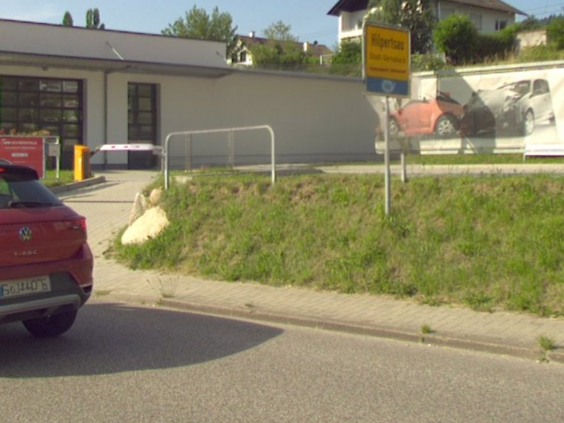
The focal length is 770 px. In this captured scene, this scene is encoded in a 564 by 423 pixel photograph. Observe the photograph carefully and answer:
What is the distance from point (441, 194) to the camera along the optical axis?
30.2ft

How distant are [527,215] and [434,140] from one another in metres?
1.63

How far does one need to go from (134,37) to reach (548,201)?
95.9 feet

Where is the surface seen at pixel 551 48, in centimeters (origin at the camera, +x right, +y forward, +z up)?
(1691, 4968, 1004)

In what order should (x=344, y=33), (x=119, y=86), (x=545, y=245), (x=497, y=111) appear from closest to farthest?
(x=545, y=245) → (x=497, y=111) → (x=119, y=86) → (x=344, y=33)

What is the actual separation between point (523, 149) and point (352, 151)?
7.12 ft

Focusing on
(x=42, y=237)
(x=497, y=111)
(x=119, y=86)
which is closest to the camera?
(x=42, y=237)

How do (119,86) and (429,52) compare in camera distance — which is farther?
(429,52)

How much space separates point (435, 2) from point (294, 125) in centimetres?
5461

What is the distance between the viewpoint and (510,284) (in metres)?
7.80

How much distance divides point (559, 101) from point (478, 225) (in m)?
1.66

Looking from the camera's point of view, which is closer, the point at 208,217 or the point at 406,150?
the point at 406,150

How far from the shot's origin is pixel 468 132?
9.37m

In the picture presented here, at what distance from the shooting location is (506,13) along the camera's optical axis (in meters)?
74.4

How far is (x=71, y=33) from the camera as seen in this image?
108 ft

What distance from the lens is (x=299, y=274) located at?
8.94 metres

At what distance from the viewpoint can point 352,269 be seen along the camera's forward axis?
8.76m

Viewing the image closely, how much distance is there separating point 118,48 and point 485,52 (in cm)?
3367

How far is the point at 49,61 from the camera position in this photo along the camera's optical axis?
29.9 meters

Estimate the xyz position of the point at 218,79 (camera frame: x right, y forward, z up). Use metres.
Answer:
(-3.10, 37.28, 6.26)

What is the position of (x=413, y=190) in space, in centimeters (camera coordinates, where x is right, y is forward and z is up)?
(158, 958, 26)

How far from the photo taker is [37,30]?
1260 inches
